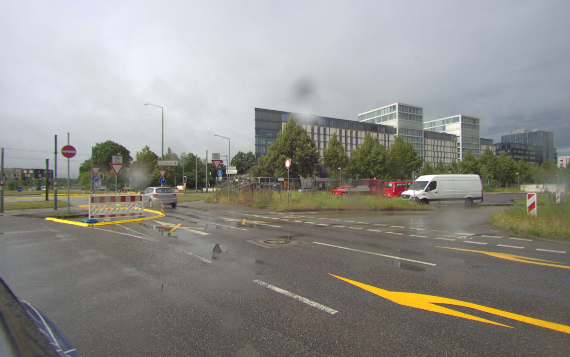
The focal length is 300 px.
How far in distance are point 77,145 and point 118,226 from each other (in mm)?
5666

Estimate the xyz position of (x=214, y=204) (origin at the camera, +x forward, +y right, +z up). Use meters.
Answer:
(22.92, -5.10, -2.05)

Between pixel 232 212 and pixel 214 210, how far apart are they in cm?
173

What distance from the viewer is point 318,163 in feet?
180

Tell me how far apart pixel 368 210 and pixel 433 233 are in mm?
7509

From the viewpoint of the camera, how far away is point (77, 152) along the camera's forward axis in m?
14.4

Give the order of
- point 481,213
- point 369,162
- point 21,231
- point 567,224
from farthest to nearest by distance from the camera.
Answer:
point 369,162
point 481,213
point 21,231
point 567,224

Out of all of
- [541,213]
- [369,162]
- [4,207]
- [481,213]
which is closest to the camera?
[541,213]

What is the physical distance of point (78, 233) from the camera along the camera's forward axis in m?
9.17

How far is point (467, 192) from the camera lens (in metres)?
23.5

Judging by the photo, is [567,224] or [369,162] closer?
[567,224]

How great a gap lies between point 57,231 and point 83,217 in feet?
13.3

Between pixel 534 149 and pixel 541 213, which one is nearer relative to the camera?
pixel 534 149

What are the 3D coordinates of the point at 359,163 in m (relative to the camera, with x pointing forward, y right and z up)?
(63.20, 16.86, 2.83)

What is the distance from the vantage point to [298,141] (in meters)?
54.3

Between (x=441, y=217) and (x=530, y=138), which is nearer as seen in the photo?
(x=530, y=138)

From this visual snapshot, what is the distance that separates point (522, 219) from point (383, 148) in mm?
56454

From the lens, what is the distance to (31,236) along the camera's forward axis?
881 centimetres

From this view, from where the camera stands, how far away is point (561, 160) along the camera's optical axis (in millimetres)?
9329

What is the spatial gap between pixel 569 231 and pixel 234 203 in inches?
682

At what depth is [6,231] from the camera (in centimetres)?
998

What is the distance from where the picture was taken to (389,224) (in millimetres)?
11865

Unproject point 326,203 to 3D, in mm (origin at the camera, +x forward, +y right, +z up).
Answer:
(19065, 2977, -1630)
